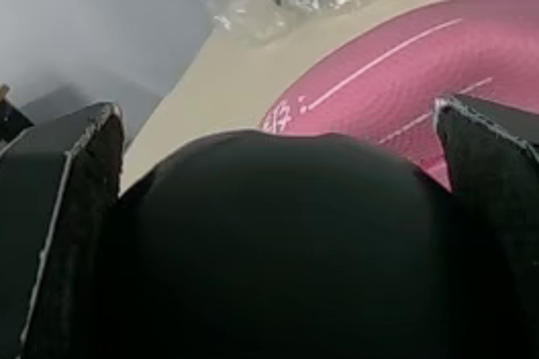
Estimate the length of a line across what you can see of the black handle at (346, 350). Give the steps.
Actual size ≈ 3.7 cm
Edge pixels: (107, 350), (515, 350)
Apparent size = 515 - 107 = 408 px
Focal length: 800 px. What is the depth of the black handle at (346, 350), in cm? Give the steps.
Depth = focal length · actual size / apparent size = 800 · 3.7 / 408 = 7.3 cm
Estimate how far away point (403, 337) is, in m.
0.067
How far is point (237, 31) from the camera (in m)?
0.788
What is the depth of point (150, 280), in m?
0.073
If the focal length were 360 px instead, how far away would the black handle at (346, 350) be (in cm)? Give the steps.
Depth = focal length · actual size / apparent size = 360 · 3.7 / 408 = 3.3 cm
